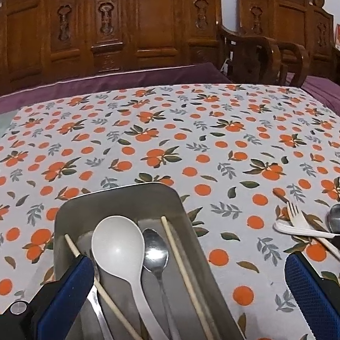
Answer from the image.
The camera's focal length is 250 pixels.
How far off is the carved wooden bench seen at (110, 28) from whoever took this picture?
41.9 inches, roughly.
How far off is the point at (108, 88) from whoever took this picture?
37.7 inches, roughly.
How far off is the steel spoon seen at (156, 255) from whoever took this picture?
8.7 inches, roughly.
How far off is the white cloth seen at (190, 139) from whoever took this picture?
16.4 inches, roughly.
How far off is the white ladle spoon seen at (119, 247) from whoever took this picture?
8.7 inches, roughly.
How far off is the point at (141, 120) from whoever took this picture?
18.5 inches, roughly.
